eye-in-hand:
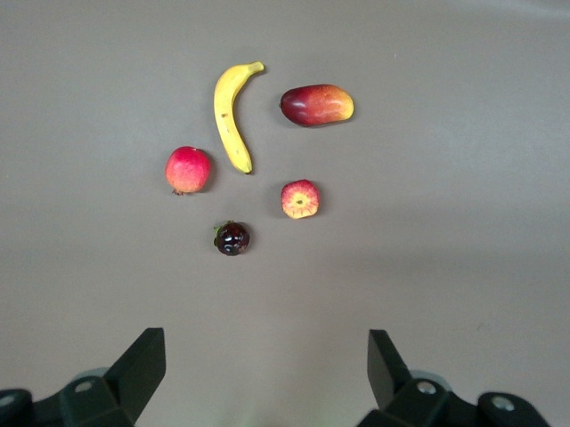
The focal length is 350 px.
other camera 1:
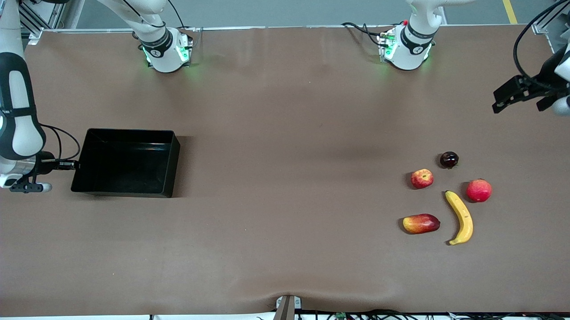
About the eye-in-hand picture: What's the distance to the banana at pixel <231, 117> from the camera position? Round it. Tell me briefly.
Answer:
Somewhere near 0.59 m.
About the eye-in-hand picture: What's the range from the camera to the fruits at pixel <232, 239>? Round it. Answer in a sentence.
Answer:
The depth is 0.61 m.
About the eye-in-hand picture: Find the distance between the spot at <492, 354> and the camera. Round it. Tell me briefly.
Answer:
Depth: 0.67 m.
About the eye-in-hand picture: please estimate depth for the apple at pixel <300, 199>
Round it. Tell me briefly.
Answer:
About 0.58 m from the camera.
